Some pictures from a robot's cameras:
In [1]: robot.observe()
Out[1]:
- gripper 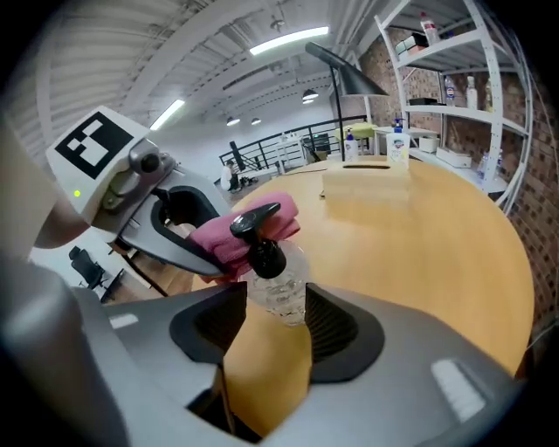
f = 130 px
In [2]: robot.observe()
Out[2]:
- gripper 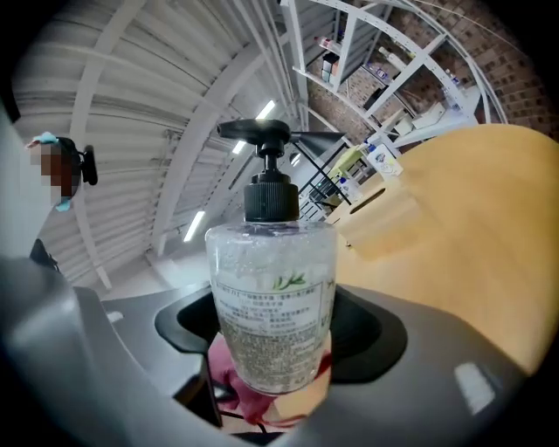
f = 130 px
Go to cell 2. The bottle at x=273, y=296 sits 5.8 cm from the camera.
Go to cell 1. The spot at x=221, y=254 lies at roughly 10.6 cm from the camera.
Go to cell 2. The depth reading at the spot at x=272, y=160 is 8.6 cm.
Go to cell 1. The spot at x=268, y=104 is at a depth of 395.2 cm.
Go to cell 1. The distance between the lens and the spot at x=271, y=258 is 9.7 cm.
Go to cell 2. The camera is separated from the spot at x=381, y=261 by 25.5 cm.
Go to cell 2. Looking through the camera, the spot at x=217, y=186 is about 357.0 cm away.
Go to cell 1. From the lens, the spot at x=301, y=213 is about 37.2 cm away.
